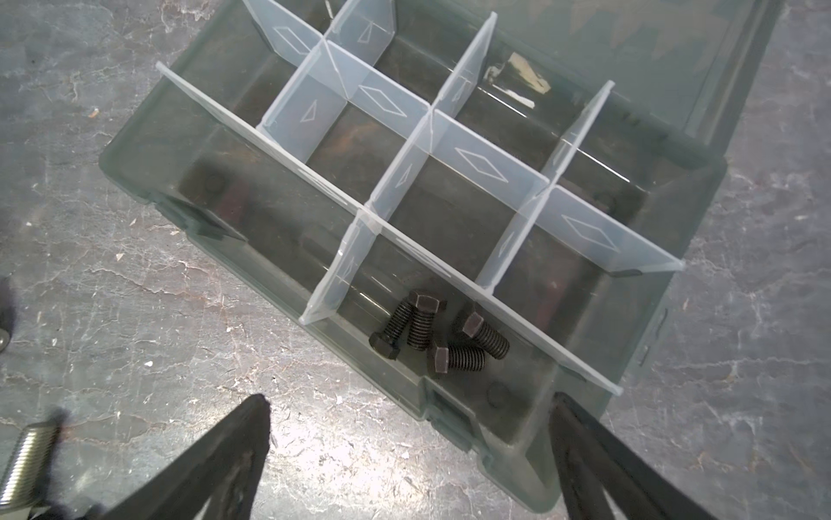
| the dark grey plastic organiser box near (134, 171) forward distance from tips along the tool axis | 12 centimeters |
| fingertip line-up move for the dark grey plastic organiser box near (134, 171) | 17 centimeters left and 5 centimeters up |
